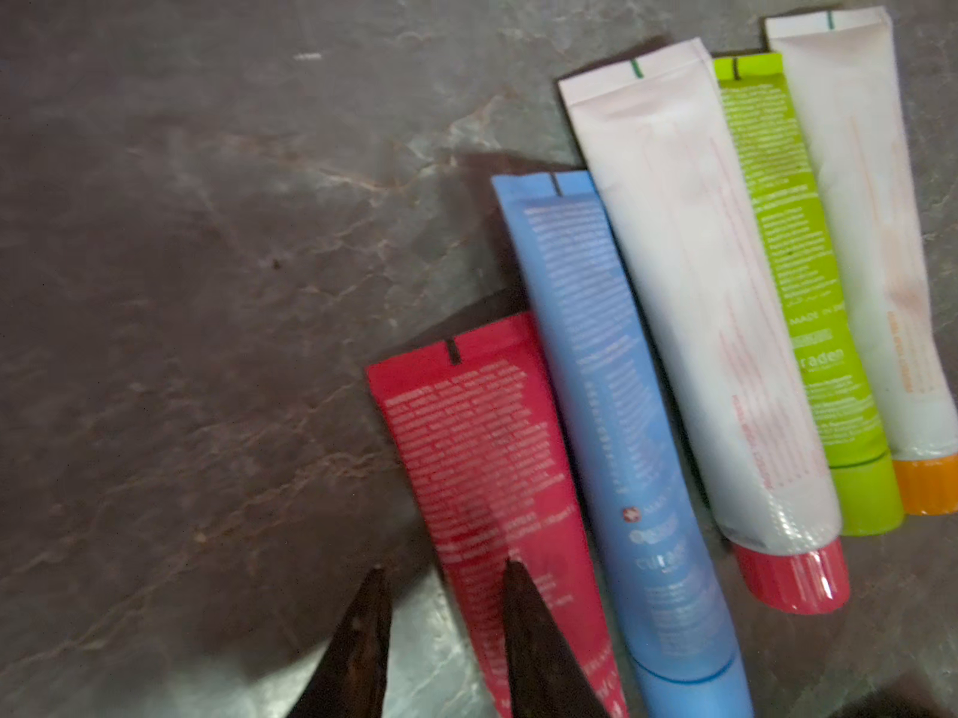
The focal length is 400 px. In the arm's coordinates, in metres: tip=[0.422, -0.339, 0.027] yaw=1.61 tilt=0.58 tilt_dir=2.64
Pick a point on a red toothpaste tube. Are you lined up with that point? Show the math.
Red toothpaste tube: at (472, 447)
Going straight down, the gripper lands at: (445, 580)
Offset right in the picture ≈ 0.006 m
Offset up in the picture ≈ 0.030 m
Picture right, in the arm's axes = (cos(yaw), sin(yaw)) = (cos(1.61), sin(1.61)) = (-0.039, 0.999)
Picture up, in the arm's axes = (-sin(yaw), cos(yaw)) = (-0.999, -0.039)
Move = offset right × picture right + offset up × picture up = 0.006 × (-0.039, 0.999) + 0.030 × (-0.999, -0.039) = (-0.030, 0.005) m
Target = tip + move = (0.422, -0.339) + (-0.030, 0.005) = (0.392, -0.334) m
Length of the move = √((-0.030)² + 0.005²) = 0.030 m
Lined up (within 0.02 m)? 0.030 ≥ 0.02, so no
